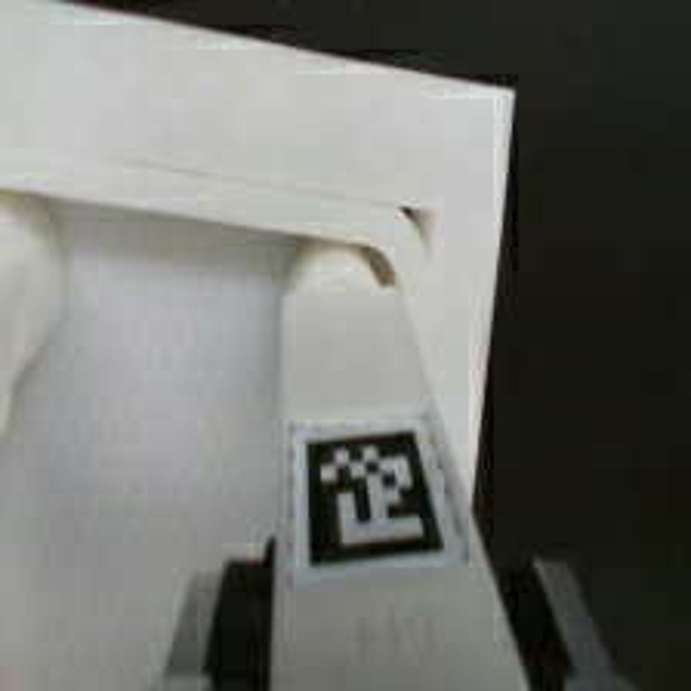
Estimate how far point (26, 603) lies from point (451, 442) in the physical scene. Report lengths in inches. Digits only.
6.1
Work out how far point (180, 516) is from the camera's viewpoint. Report lengths in inches. Digits only.
7.0
For this photo, is point (26, 603) or point (353, 319) closer to the camera?
point (353, 319)
Need the closer of point (541, 276) and point (467, 340) to the camera.
point (467, 340)
Compared with point (171, 106), is point (451, 442) farther from the camera?
Yes.
